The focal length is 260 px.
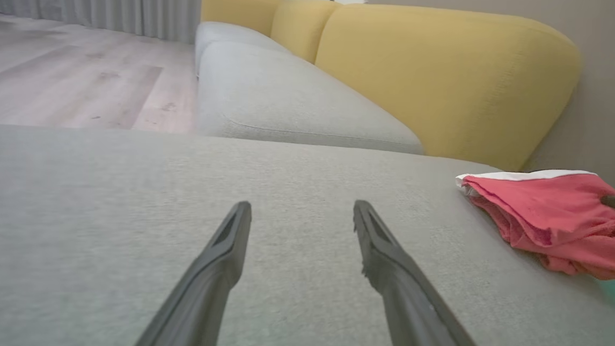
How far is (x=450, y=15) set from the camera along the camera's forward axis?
0.77 metres

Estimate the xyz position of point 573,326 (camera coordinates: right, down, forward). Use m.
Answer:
(0.216, 0.124, 0.197)

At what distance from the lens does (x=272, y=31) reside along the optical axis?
2.42 m

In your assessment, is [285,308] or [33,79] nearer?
[285,308]

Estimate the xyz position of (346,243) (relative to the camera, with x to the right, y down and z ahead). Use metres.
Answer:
(0.031, 0.057, 0.206)

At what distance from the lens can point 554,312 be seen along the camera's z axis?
0.20 m

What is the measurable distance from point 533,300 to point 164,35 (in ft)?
12.27

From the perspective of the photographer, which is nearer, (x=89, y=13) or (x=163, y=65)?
(x=163, y=65)

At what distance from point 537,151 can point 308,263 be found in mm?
913

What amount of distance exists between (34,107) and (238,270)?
148.3 cm

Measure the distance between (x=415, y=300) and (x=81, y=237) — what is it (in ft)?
0.63

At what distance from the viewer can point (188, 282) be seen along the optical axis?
6.6 cm

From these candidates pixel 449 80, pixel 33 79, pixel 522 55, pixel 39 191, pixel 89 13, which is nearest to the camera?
pixel 39 191

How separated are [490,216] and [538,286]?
10.0cm

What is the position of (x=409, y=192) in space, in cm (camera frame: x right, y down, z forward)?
(12.0, 2.4, 31.2)

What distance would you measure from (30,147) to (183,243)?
0.20 m

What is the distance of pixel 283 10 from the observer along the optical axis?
7.206 feet

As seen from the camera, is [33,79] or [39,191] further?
[33,79]

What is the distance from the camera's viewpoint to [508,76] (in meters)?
0.60

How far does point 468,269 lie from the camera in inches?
8.58

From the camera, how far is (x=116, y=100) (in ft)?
4.16

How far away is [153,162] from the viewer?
0.25 m

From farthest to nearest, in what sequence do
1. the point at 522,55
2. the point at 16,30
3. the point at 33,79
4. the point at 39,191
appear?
1. the point at 16,30
2. the point at 33,79
3. the point at 522,55
4. the point at 39,191
